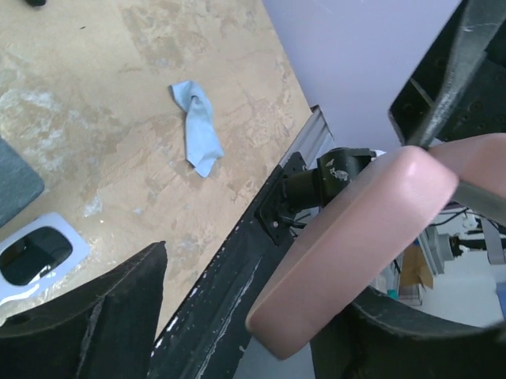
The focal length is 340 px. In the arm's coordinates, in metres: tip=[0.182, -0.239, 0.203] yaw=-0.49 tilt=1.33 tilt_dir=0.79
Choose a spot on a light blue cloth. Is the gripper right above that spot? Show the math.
Light blue cloth: pixel (203, 146)
Spot straight below the gripper: (62, 276)
Gap right in the picture ≈ 0.155 m
Gap up in the picture ≈ 0.181 m
Picture right, in the arm's axes = (cos(yaw), sin(yaw)) = (cos(-0.49), sin(-0.49)) = (0.882, -0.471)
Picture up, in the arm's axes = (-sin(yaw), cos(yaw)) = (0.471, 0.882)
Move = gap right × picture right + gap up × picture up = 0.155 × (0.882, -0.471) + 0.181 × (0.471, 0.882) = (0.222, 0.087) m
Goal = tip + move = (0.182, -0.239) + (0.222, 0.087) = (0.404, -0.152) m
Distance to move = √(0.222² + 0.087²) = 0.238 m
Lined up (within 0.02 m)? 0.238 ≥ 0.02, so no
